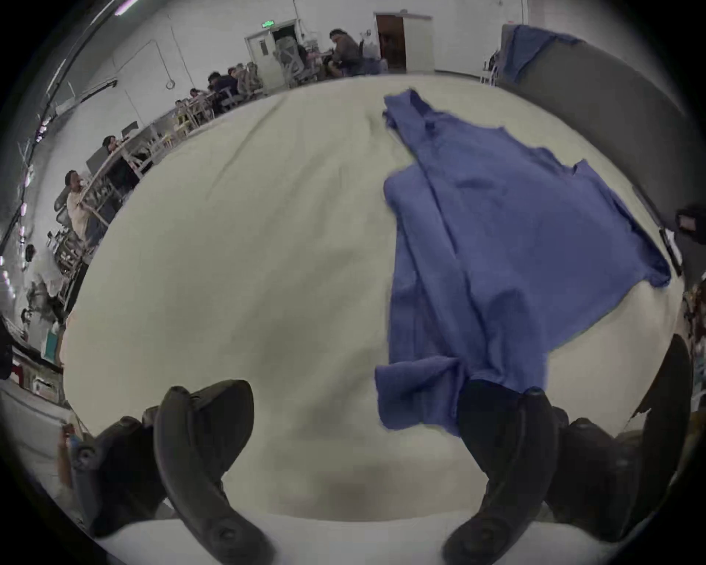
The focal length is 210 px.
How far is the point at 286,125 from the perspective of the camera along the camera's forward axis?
36.7 cm

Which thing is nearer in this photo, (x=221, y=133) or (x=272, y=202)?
(x=272, y=202)

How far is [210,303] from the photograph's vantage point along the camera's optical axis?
0.172 meters

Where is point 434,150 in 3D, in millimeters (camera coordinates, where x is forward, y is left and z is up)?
(244, -115, 188)

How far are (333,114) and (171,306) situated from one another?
463 mm

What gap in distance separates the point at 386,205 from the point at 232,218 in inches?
7.11

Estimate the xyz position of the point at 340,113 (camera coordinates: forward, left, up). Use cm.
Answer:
(35.9, 2.8, 36.9)

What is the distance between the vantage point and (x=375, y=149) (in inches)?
9.91

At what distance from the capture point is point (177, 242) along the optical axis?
22.4 centimetres

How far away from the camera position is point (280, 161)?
0.270 metres

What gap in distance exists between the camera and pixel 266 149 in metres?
0.308

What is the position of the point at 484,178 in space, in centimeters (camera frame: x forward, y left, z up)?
(20.0, -15.7, 12.6)

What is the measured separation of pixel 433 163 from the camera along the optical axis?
0.752ft

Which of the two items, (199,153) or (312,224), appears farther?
(199,153)

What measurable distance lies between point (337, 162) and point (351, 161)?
1.8 cm

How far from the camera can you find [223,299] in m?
0.171

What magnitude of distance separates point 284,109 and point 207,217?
0.483 metres

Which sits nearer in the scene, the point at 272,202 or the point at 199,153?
the point at 272,202

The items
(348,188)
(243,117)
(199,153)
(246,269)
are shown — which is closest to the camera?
(246,269)

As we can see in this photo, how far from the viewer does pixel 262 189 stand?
238mm

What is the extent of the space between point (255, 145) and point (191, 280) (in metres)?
0.309

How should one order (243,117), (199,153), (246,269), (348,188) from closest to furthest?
(246,269), (348,188), (199,153), (243,117)

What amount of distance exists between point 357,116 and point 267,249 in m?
0.357
